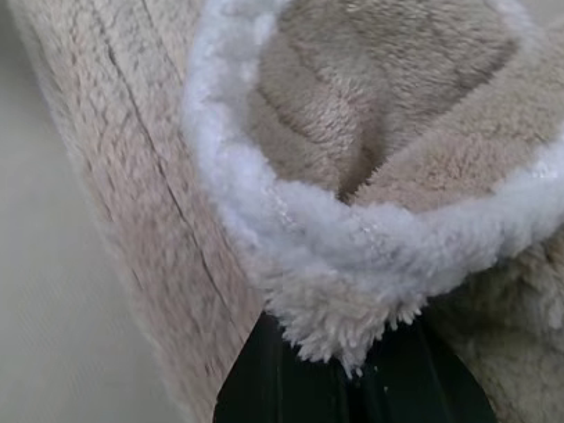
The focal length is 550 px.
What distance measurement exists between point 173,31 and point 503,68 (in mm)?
61

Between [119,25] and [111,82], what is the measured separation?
0.012 metres

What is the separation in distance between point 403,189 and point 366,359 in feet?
0.077

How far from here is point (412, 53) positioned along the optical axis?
3.83 inches

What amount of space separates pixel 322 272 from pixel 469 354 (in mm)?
29

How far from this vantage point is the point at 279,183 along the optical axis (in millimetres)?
64

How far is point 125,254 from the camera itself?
0.324ft

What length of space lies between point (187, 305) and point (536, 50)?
0.068 m

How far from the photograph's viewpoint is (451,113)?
0.084 m

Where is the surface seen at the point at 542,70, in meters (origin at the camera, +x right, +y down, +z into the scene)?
(0.037, -0.020, 0.079)

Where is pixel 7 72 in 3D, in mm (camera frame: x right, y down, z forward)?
(-62, -31, 124)

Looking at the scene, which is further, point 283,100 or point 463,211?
point 283,100

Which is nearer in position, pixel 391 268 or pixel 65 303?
pixel 391 268

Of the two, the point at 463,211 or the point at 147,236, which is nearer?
the point at 463,211

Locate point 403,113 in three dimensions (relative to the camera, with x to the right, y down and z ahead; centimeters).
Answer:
(2.1, -1.7, 9.8)

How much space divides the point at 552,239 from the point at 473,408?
0.024m

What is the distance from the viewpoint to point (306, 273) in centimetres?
6.3

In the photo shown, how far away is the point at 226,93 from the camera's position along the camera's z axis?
2.86 inches

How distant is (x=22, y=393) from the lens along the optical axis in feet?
0.330

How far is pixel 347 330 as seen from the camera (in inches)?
2.44

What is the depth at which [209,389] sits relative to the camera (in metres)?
0.087
